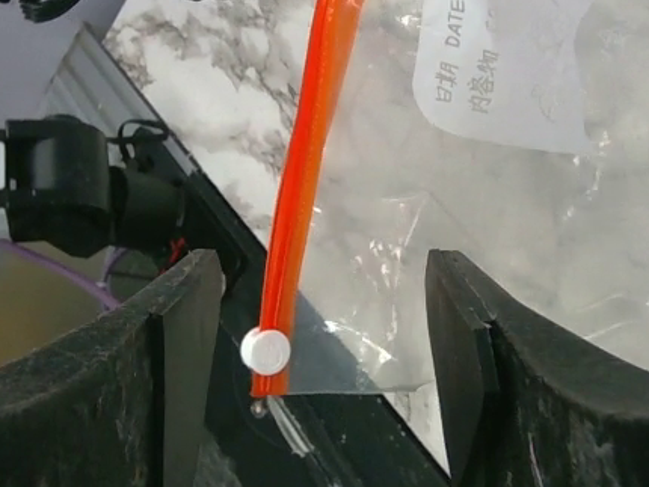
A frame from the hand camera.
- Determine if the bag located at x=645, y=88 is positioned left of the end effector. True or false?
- False
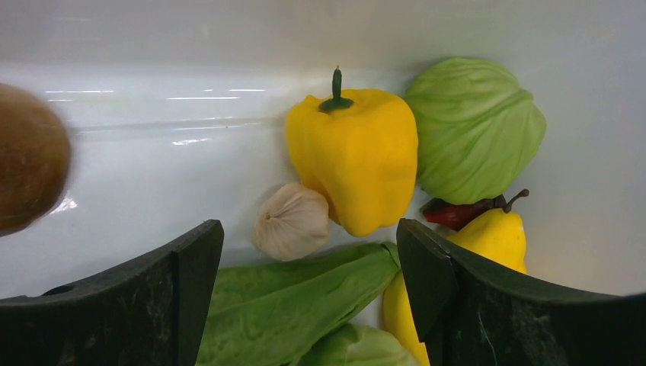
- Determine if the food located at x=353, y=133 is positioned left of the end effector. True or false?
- False
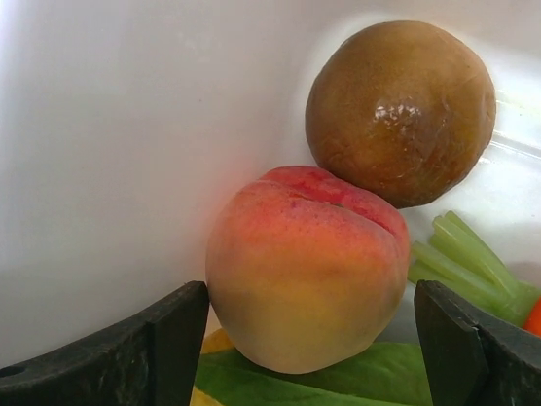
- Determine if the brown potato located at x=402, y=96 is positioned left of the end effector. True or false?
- False
